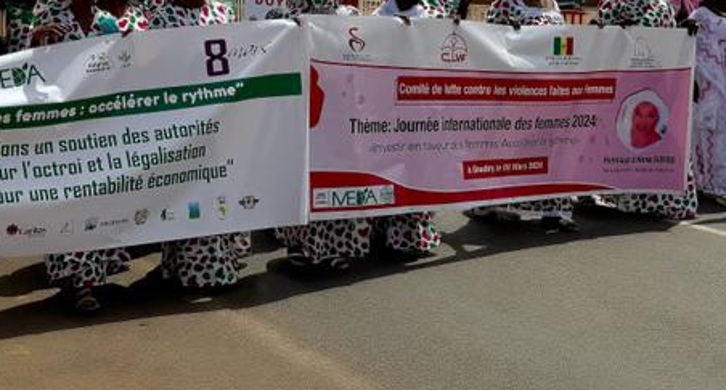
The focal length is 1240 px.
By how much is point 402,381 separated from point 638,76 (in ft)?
13.9

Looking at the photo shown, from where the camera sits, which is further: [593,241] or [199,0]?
[593,241]

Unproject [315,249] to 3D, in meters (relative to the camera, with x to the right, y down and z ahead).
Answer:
(-0.29, 0.33, 7.68)

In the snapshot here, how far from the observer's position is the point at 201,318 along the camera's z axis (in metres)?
6.72

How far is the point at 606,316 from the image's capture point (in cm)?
678

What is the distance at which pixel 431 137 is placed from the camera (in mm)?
7989

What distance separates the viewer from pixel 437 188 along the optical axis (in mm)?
8061

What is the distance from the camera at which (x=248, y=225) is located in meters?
7.16

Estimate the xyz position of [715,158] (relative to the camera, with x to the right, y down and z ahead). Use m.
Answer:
(2.74, -0.30, 9.89)

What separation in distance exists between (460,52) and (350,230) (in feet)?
4.58

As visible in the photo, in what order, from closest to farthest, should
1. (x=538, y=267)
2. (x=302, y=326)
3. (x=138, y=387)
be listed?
(x=138, y=387) < (x=302, y=326) < (x=538, y=267)

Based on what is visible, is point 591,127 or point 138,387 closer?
point 138,387

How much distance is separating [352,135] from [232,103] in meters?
0.88

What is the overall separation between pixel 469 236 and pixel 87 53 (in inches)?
130

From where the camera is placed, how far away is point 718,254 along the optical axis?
27.2 feet

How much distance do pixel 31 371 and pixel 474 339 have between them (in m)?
2.18

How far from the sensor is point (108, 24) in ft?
22.7

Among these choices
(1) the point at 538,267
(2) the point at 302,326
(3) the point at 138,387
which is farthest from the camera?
(1) the point at 538,267

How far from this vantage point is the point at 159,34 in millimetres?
6733

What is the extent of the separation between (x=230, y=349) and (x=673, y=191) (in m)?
4.32

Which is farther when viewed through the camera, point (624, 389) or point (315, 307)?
point (315, 307)

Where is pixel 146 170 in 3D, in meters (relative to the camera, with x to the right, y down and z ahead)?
(-1.19, -0.13, 6.77)

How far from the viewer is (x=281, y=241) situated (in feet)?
27.5
